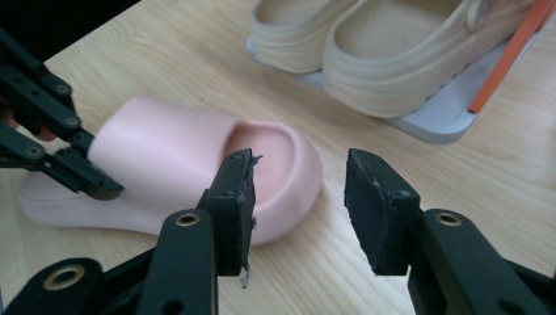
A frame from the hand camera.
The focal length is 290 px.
**Question:** Determine the distance from the surface at 192,177 to the surface at 190,20. No need to be exact. Answer in a sentence.
**Answer:** distance from the surface at 192,177 to the surface at 190,20 is roughly 13 inches

**Question:** Measure how far the surface at 262,112 and the surface at 276,257 are from each other. No need to be exact. Answer in a sentence.
**Answer:** Taking depth into account, the surface at 262,112 and the surface at 276,257 are 5 inches apart.

**Question:** I need to know which of the surface at 182,168 and the surface at 262,112 is farther from the camera. Answer in a sentence.
**Answer:** Given the surface at 182,168 and the surface at 262,112, the farther one from the lens is the surface at 262,112.

**Question:** Which one is closer up, the surface at 190,20 or the surface at 276,257? Answer in a sentence.
**Answer:** Comparing the surface at 190,20 with the surface at 276,257, the nearer to the camera is the surface at 276,257.

